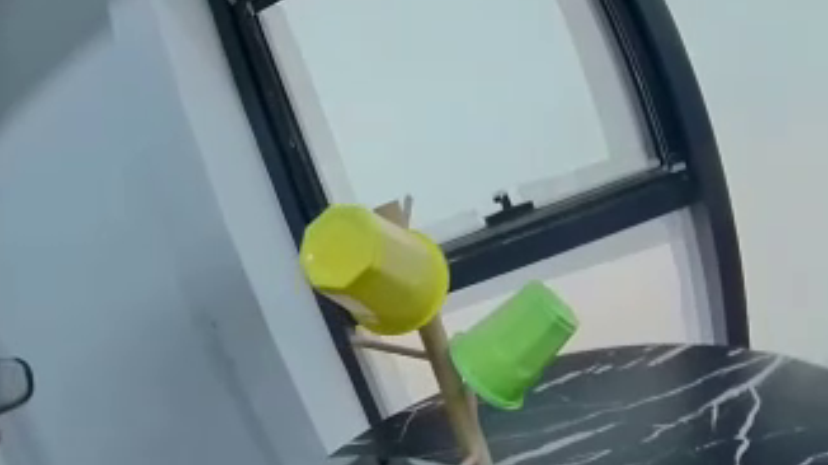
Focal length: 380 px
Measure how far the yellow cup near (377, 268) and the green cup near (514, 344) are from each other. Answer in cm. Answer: 12.4 centimetres.
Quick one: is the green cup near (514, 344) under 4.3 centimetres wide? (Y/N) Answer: N.
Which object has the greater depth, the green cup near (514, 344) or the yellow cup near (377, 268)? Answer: The green cup.
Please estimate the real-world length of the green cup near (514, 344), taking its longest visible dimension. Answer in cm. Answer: 9.0 centimetres.
